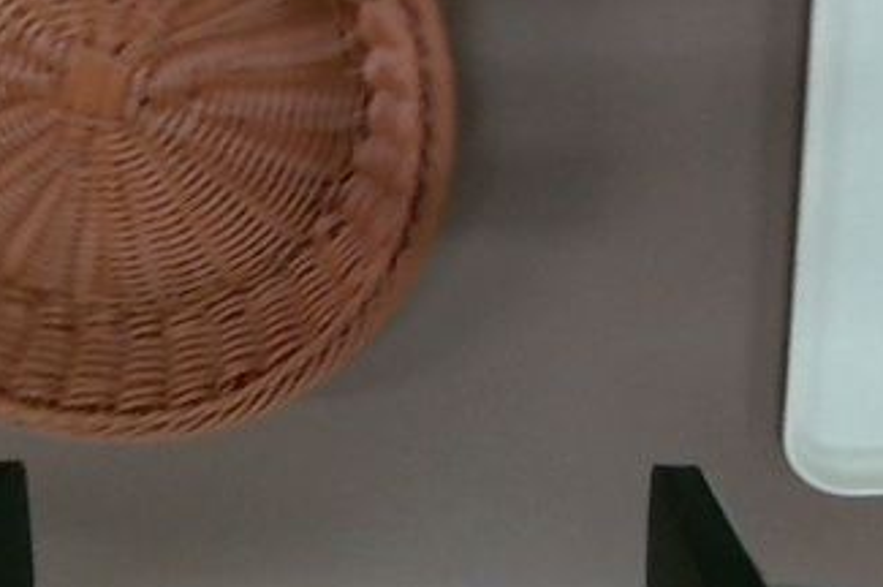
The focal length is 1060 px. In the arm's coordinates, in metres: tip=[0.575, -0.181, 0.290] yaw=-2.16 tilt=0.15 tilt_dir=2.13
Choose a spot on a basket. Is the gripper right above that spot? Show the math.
Basket: pixel (66, 58)
Spot straight below the gripper: (426, 97)
Offset right in the image ~ -0.151 m
Offset up in the image ~ 0.004 m
Image right, in the arm's axes = (cos(yaw), sin(yaw)) = (cos(-2.16), sin(-2.16)) = (-0.556, -0.831)
Image up, in the arm's axes = (-sin(yaw), cos(yaw)) = (0.831, -0.556)
Move = offset right * image right + offset up * image up = -0.151 * (-0.556, -0.831) + 0.004 * (0.831, -0.556) = (0.087, 0.123) m
Goal = tip + move = (0.575, -0.181) + (0.087, 0.123) = (0.662, -0.058) m
Distance to move = sqrt(0.087**2 + 0.123**2) = 0.151 m
Lined up (within 0.02 m)? 0.151 >= 0.02, so no
